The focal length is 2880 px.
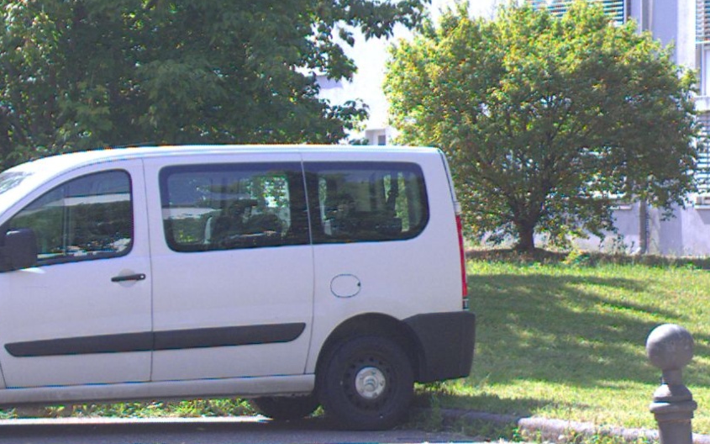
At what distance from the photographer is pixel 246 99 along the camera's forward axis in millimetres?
26964

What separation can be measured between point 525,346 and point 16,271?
275 inches

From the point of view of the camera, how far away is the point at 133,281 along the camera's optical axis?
18793 mm

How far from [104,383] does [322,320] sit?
1548 millimetres

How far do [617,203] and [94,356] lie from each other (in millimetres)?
17521

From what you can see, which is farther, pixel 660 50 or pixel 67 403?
pixel 660 50

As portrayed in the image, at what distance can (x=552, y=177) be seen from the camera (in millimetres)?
34340

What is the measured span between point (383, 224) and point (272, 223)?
948mm

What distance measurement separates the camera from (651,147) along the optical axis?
3435 cm

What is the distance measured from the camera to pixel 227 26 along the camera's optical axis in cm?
2719

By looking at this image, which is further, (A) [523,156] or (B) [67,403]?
(A) [523,156]

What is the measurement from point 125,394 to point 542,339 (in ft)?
21.9

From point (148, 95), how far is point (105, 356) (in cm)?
1064

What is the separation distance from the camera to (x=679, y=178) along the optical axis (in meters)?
35.9

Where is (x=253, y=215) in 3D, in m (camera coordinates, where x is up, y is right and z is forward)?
(0.05, -0.74, 20.87)

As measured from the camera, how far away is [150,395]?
743 inches

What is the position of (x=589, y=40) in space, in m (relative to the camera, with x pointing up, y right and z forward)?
(2.18, 2.84, 34.87)

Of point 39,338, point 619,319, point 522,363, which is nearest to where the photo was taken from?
point 39,338

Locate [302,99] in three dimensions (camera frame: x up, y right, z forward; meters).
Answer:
(1.14, -0.50, 27.09)

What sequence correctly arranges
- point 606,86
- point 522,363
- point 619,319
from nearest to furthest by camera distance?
point 522,363 → point 619,319 → point 606,86

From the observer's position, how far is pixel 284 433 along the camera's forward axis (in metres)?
19.3

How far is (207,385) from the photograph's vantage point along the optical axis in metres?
19.0
